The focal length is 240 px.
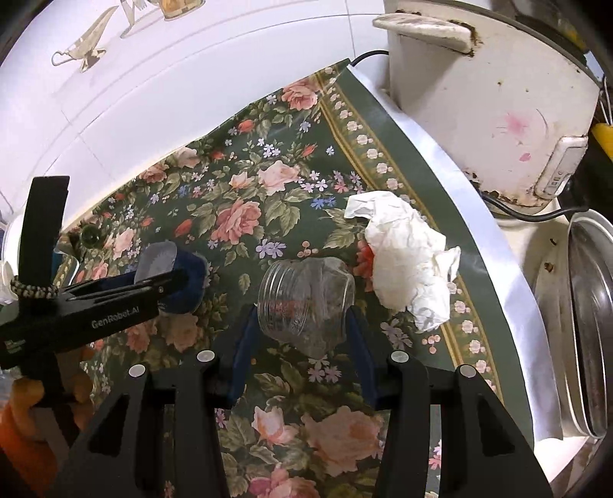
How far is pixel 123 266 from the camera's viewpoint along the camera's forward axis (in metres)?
0.257

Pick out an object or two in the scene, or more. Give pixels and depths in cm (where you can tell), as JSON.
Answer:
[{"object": "clear ribbed plastic jar", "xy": [305, 303]}, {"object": "metal pot lid", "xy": [590, 364]}, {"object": "crumpled white tissue", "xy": [410, 257], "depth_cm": 14.9}, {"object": "white rice cooker", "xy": [490, 100]}]

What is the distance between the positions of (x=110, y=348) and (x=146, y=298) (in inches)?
7.14

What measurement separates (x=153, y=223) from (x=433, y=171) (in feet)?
1.112

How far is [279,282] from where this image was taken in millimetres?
131

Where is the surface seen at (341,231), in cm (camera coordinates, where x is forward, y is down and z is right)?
(21.2, -2.0, 3.8)

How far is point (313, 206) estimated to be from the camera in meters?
0.234

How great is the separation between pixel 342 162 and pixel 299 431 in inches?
9.43

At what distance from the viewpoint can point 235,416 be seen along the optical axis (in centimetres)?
14.7

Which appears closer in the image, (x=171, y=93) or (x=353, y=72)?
(x=353, y=72)

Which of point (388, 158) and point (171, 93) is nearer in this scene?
point (388, 158)

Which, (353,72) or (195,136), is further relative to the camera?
(195,136)

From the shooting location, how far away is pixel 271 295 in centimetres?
12.9

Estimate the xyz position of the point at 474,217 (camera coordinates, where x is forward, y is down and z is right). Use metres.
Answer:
(0.152, -0.029, 0.143)

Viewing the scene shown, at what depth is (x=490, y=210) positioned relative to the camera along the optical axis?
15.2cm

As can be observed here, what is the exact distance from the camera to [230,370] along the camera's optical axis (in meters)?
0.072

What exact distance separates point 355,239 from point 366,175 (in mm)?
62

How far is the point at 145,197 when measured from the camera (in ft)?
1.067
